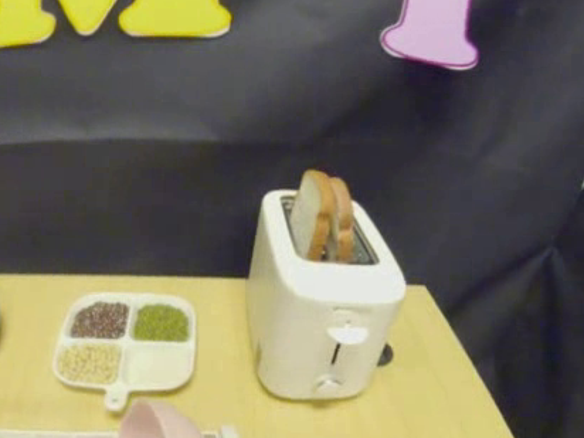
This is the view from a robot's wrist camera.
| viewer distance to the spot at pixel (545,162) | 75.9 cm |
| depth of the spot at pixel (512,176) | 76.4 cm |
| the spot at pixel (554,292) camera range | 83.8 cm |
